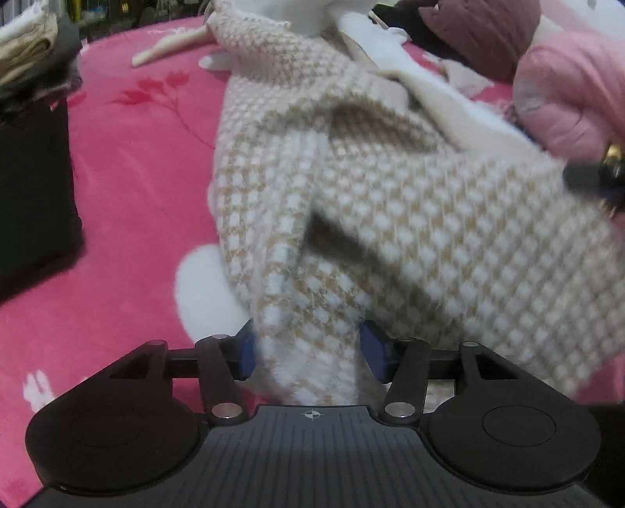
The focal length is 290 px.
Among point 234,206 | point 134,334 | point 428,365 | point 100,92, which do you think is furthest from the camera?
point 100,92

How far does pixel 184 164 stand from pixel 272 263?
0.158m

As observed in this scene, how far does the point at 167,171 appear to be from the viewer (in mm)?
223

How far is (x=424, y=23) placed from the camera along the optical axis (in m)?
0.689

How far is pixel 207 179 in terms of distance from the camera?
223 millimetres

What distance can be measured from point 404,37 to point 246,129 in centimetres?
85.9

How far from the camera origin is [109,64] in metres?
0.376

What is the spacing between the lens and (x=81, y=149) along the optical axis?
22.7 cm

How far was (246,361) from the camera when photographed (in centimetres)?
10.2

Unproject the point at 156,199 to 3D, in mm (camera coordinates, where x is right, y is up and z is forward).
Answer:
(-124, 46, 203)

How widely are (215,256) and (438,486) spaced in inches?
6.81

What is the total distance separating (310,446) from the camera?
5.2 cm

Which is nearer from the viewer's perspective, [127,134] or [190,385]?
[190,385]

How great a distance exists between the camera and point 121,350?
13.6 centimetres

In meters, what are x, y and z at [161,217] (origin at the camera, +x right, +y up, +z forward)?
(-0.113, 0.030, 0.193)

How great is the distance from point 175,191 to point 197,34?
1.203 feet

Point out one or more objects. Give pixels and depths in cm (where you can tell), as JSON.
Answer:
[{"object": "pink padded jacket", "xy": [574, 86]}, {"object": "pink flowered blanket", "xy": [136, 195], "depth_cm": 20.2}, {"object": "maroon garment", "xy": [480, 35], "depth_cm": 58.5}, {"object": "beige-and-white checked knit cardigan", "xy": [390, 187]}]

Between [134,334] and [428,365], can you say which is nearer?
[428,365]
